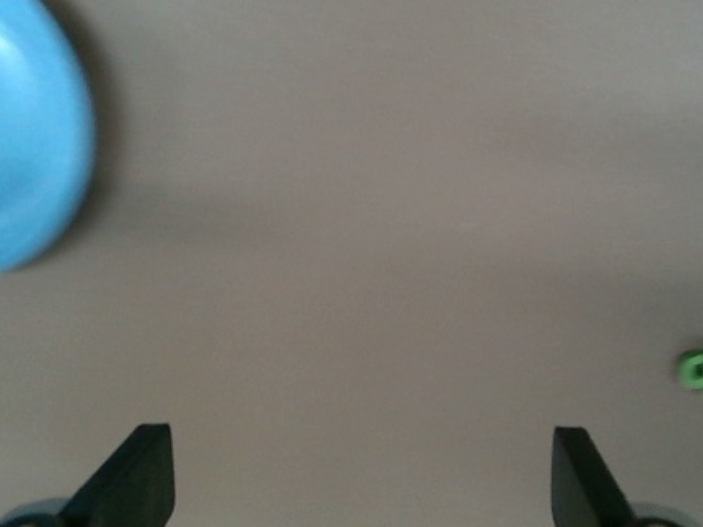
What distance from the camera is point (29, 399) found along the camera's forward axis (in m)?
0.46

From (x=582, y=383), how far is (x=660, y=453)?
0.262 ft

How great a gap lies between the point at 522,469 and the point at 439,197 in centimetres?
20.3

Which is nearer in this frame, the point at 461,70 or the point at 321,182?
the point at 461,70

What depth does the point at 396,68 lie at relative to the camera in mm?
365

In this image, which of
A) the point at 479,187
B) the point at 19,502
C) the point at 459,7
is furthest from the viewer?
the point at 19,502

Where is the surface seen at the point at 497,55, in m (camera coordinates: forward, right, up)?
(0.358, 0.084, 0.120)

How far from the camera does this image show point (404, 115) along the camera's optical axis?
1.225 feet

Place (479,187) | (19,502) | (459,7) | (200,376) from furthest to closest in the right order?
1. (19,502)
2. (200,376)
3. (479,187)
4. (459,7)

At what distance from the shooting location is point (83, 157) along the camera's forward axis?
38.7 centimetres

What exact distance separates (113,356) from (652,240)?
35.5 centimetres

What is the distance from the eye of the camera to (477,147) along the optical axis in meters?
0.38

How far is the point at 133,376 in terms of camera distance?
1.459 feet

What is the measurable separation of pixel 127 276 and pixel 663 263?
1.114 feet

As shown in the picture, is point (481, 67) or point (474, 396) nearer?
point (481, 67)

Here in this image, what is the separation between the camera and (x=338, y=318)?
0.42m

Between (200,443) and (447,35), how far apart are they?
1.029ft

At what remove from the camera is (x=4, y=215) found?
1.324 ft

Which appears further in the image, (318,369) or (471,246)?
(318,369)

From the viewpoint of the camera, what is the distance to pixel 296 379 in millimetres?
436

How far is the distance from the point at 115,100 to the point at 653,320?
0.36 meters

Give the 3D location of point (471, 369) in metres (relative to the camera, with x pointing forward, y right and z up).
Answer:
(0.425, 0.079, -0.069)

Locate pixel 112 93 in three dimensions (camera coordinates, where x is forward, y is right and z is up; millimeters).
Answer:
(382, -140, 100)
